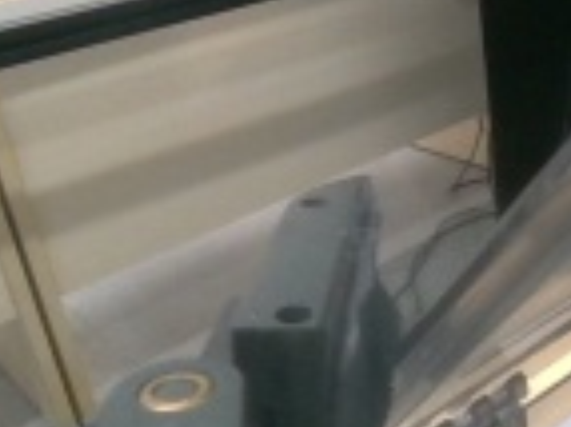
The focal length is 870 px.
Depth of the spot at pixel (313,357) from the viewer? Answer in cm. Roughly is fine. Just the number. 8
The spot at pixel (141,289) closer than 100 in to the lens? yes
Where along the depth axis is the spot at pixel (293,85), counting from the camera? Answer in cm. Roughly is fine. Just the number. 153
